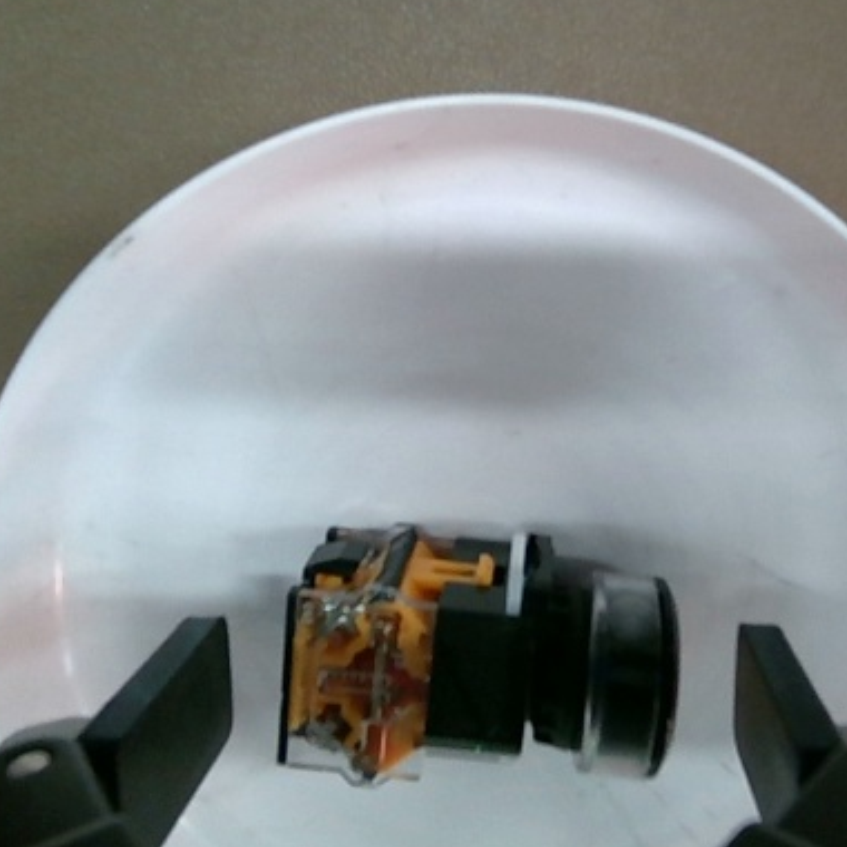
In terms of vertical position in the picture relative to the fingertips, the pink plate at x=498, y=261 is further up.
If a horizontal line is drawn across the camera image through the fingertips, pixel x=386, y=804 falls below it.
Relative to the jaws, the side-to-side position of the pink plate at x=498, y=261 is 0.2 centimetres right.
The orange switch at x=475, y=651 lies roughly 1.9 centimetres from the fingertips.
